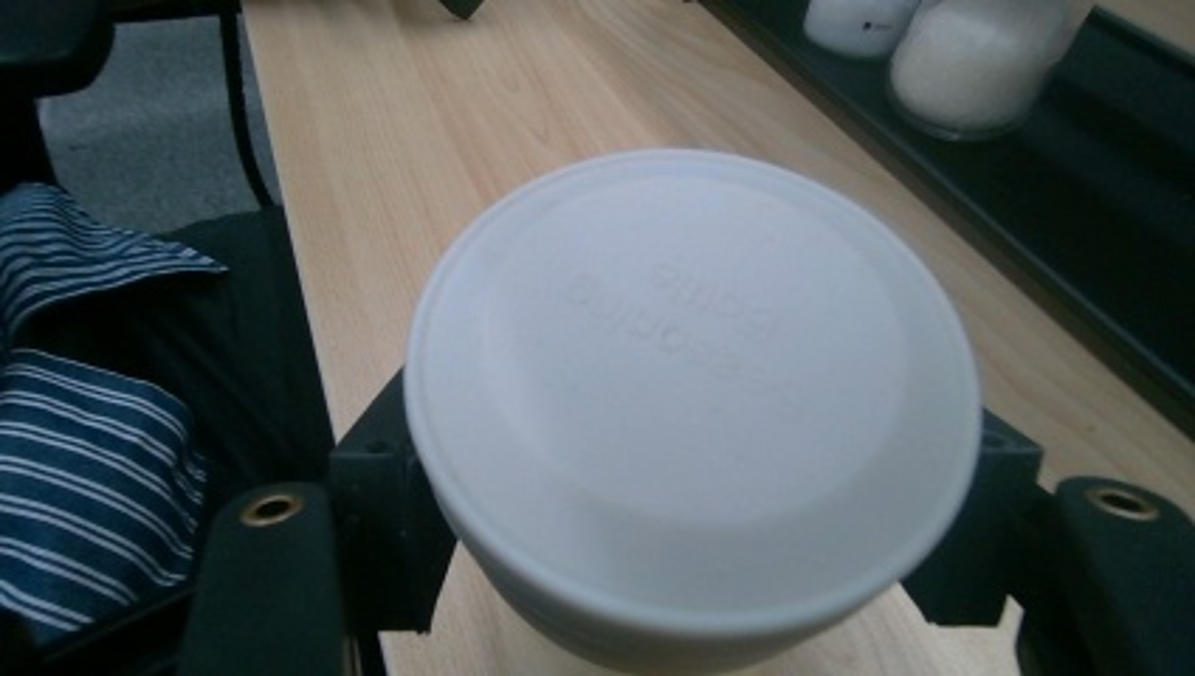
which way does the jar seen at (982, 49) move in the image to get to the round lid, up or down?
Down
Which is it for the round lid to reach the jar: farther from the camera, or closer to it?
Farther
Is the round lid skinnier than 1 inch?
Nope
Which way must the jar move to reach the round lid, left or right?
Left
